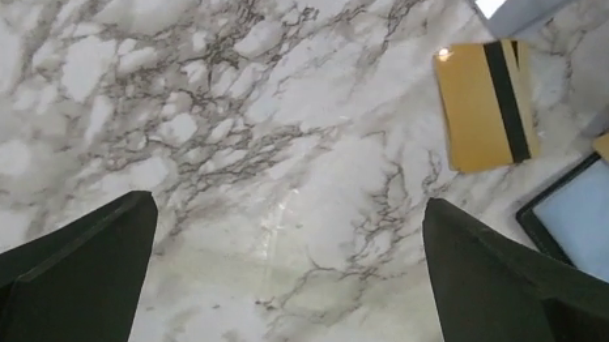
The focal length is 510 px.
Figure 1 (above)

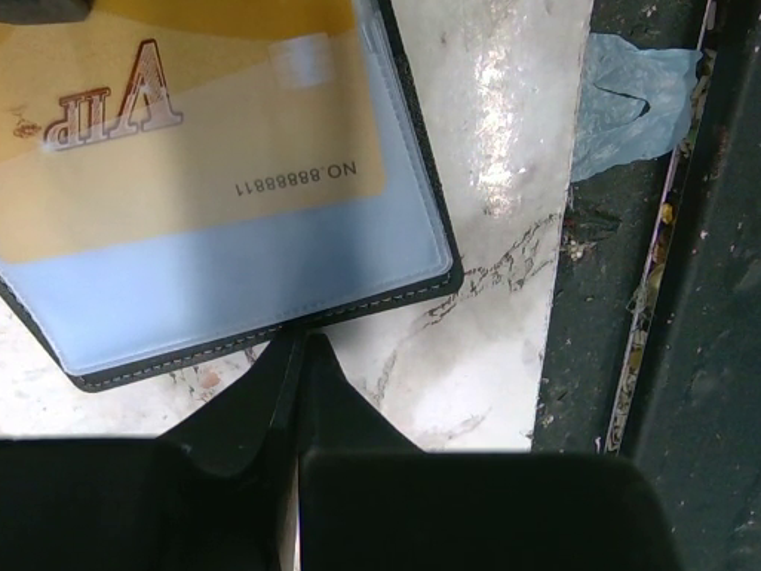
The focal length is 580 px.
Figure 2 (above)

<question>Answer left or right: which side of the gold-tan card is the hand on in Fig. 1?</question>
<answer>Left.</answer>
